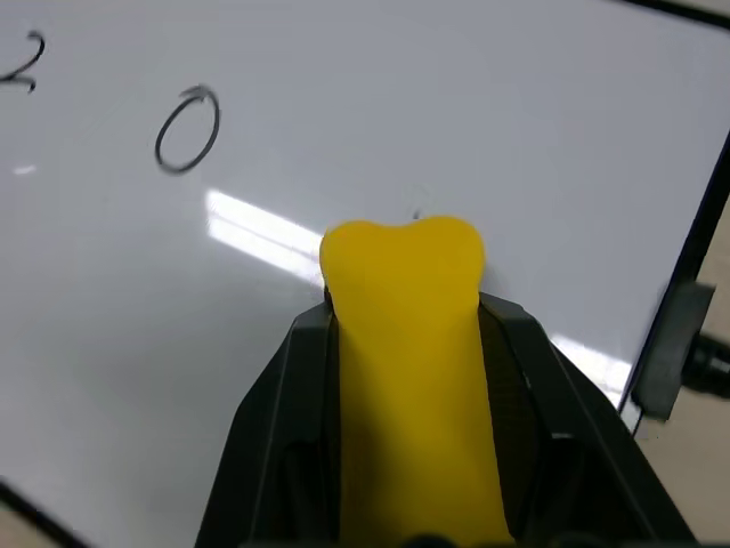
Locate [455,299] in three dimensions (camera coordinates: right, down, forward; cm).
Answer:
(2.0, 0.5, 9.4)

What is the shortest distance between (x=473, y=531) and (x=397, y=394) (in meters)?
0.027

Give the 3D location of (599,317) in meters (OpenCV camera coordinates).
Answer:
(0.062, 0.011, 0.115)

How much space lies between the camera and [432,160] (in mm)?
145

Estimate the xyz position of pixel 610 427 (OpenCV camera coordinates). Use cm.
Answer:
(3.6, 2.2, 6.4)

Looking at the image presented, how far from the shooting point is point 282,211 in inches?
6.01

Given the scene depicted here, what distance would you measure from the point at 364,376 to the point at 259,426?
0.093ft

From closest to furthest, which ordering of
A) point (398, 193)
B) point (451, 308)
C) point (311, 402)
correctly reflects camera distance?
1. point (311, 402)
2. point (451, 308)
3. point (398, 193)

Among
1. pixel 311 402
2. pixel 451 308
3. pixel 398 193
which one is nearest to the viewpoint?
pixel 311 402

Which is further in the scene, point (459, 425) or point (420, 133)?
point (420, 133)

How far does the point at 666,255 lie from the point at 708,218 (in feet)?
0.049

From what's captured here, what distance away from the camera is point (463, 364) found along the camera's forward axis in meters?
0.089

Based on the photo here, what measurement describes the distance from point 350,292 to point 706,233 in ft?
0.314

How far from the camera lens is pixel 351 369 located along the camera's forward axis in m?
0.089

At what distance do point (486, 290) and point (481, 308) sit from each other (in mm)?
36

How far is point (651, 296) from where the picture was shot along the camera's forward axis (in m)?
0.114

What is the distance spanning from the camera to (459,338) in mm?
91

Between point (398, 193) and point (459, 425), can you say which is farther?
point (398, 193)

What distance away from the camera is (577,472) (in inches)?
2.47

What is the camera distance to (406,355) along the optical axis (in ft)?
0.294

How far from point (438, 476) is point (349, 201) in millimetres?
92

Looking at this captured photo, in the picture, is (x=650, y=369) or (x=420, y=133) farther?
(x=420, y=133)

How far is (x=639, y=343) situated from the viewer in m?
0.112
